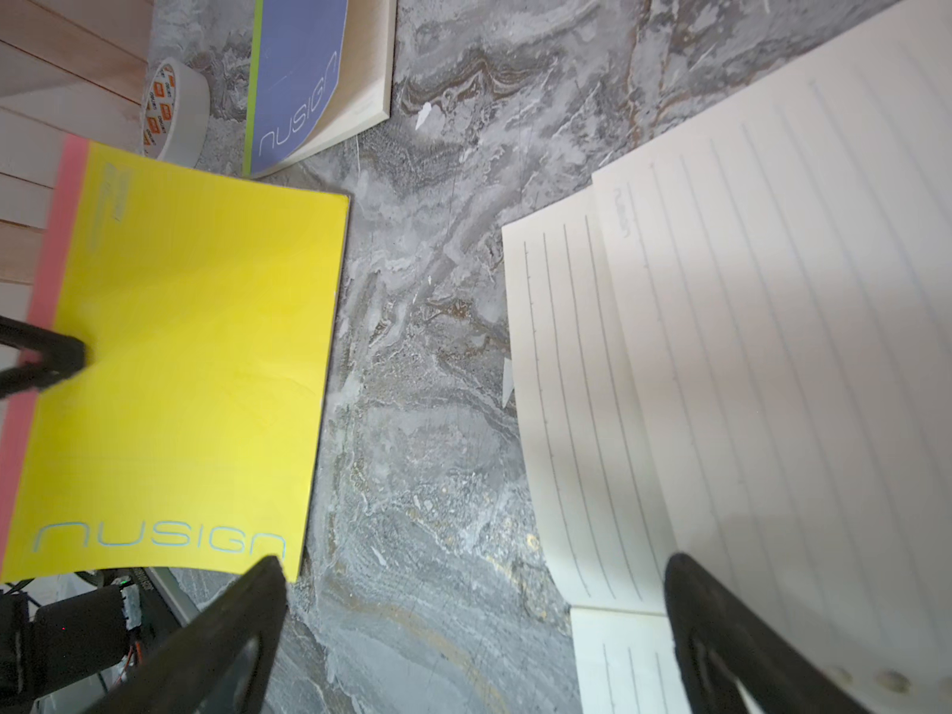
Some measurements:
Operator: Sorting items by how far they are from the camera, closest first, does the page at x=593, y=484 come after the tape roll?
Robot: no
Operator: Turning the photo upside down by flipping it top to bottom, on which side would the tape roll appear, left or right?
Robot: left
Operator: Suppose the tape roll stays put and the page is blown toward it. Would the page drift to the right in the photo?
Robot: no
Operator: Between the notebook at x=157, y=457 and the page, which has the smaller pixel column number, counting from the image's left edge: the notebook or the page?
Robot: the notebook
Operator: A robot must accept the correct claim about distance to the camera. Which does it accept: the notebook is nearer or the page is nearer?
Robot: the page is nearer
